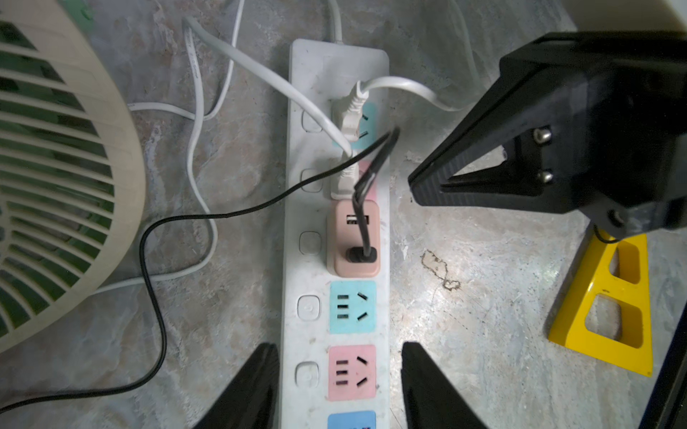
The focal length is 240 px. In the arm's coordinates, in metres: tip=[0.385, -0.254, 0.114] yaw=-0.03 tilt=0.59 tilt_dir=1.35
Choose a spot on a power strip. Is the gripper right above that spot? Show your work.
Power strip: at (335, 324)
Going straight down, the gripper lands at: (326, 305)
Offset right in the image ~ 0.006 m
Offset up in the image ~ -0.012 m
Image right, in the arm's axes = (cos(yaw), sin(yaw)) = (cos(-0.03), sin(-0.03)) = (1.000, -0.030)
Image up, in the arm's axes = (-sin(yaw), cos(yaw)) = (0.030, 1.000)
Move = offset right * image right + offset up * image up = 0.006 * (1.000, -0.030) + (-0.012) * (0.030, 1.000) = (0.006, -0.012) m
New position = tip + move = (0.385, -0.254) + (0.006, -0.012) = (0.391, -0.266) m
Length of the move = sqrt(0.006**2 + (-0.012)**2) = 0.013 m
Lined up (within 0.02 m)? 0.013 < 0.02, so yes
